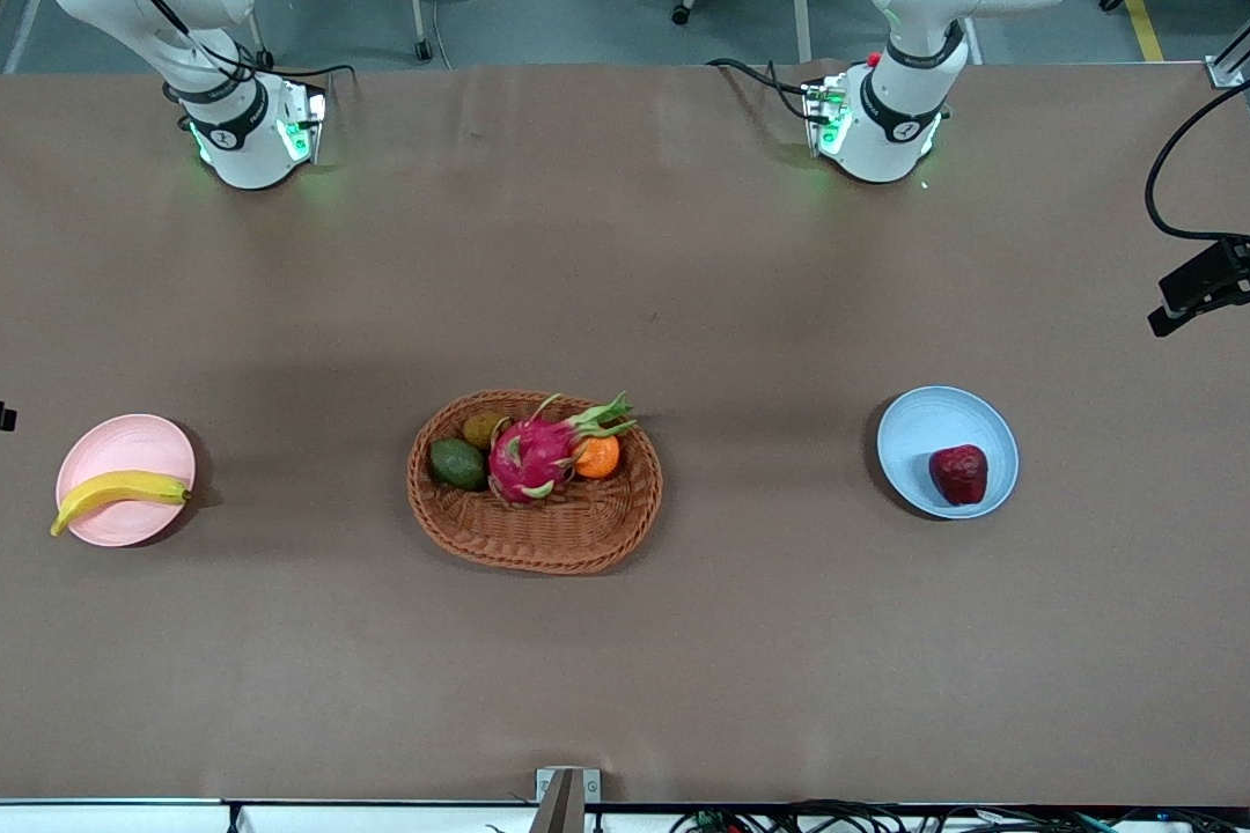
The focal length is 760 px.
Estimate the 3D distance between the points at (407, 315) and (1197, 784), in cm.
123.1
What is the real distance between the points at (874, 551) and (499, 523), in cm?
52.4
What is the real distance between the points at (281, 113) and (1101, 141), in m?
1.39
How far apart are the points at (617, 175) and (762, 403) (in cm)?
46.0
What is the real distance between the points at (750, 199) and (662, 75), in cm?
29.7
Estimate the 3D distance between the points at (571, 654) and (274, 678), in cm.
39.6
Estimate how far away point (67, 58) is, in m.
2.48
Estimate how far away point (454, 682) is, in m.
1.01
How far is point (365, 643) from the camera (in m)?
1.03
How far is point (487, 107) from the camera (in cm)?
133.5
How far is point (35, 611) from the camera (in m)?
1.05
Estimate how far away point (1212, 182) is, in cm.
128.1
